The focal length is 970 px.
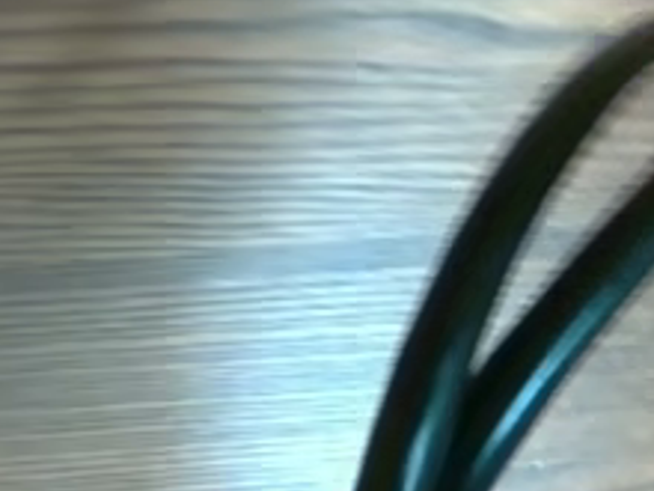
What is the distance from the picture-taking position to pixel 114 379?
0.999ft

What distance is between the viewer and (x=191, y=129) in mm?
271

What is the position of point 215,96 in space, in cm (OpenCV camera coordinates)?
(-3.0, -4.1, 26.8)

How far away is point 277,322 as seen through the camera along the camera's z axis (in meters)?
0.300

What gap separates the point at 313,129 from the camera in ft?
0.898

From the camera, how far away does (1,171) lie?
272 mm

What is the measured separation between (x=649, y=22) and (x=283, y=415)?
0.539ft

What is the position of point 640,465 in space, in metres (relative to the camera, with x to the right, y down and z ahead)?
(0.111, 0.078, 0.337)

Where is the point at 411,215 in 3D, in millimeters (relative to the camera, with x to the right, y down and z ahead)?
(26, -9, 287)

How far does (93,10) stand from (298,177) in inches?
2.83

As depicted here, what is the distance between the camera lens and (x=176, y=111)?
0.881 ft

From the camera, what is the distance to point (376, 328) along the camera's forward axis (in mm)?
304

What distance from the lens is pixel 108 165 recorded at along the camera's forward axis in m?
0.274

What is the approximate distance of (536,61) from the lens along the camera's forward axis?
0.886 feet
